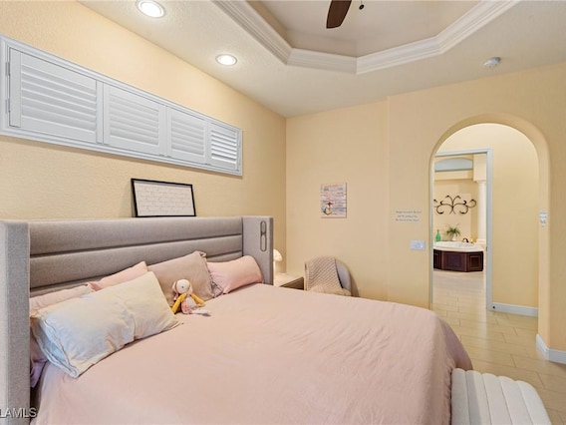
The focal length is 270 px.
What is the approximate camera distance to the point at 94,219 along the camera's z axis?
1.83 metres

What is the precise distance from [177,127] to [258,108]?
1.36m

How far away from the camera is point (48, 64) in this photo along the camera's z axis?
169 centimetres

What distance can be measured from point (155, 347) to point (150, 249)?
88 cm

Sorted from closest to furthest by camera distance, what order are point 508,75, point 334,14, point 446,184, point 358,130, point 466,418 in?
point 466,418 → point 334,14 → point 508,75 → point 358,130 → point 446,184

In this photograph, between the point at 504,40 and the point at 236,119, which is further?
the point at 236,119

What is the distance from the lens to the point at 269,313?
197cm

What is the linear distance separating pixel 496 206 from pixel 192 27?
4.45 m

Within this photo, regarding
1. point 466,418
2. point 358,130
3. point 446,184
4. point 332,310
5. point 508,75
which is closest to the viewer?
point 466,418

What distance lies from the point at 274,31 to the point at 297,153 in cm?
191

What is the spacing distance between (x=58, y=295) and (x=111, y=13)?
6.30 feet

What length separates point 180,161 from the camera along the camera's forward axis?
2.54m

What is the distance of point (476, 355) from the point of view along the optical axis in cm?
267

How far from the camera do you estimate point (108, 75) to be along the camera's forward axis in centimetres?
200

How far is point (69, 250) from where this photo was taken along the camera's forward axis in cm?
168

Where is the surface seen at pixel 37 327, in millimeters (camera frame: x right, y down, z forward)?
(-1196, 561, 1345)

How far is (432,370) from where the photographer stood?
4.13 feet

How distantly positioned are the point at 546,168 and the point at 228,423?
3379 millimetres

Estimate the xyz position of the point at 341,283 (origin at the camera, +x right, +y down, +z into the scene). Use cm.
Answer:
(78, 95, 363)

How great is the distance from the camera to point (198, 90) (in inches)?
107

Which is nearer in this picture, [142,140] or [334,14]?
[334,14]

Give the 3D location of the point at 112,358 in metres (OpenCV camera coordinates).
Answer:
(-0.84, 0.71, 1.34)
